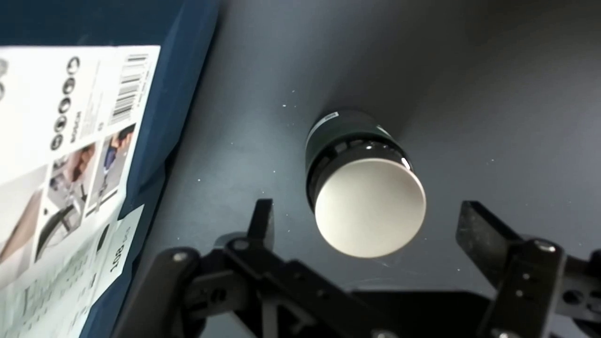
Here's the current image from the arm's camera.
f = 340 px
(1) In terms of distance from the camera, does the spot at pixel column 511, row 297 exceed the bottle at column 371, row 206?
Solution: Nope
(2) camera to the spot at pixel column 449, row 236 distance pls
(in inches) A rough figure will do.
Solution: Depth: 12 inches.
(3) I'd like the distance from the camera to the spot at pixel column 73, row 313. (in inches) A rough figure will do.
Solution: Roughly 8 inches.
(4) Is the spot at pixel column 23, row 86 nearer the camera than the spot at pixel column 128, row 84, or is it the reverse?
Solution: The spot at pixel column 23, row 86, it seems.
(5) Judge whether the spot at pixel column 422, row 132 lies more than 7 inches away from the camera.
Solution: Yep
(6) In the actual world, the bottle at column 371, row 206 is how far from the spot at pixel column 73, row 313, in inches? A rough figure will do.
Solution: Roughly 7 inches.
(7) Need depth of the spot at pixel column 209, row 280 from the camera. (in inches) A rough figure will do.
Solution: 4 inches, roughly.
(8) Calculate the distance from the spot at pixel column 449, row 236 to the spot at pixel column 209, row 280. (in inches) A rough figure will do.
Solution: Straight line: 10 inches.
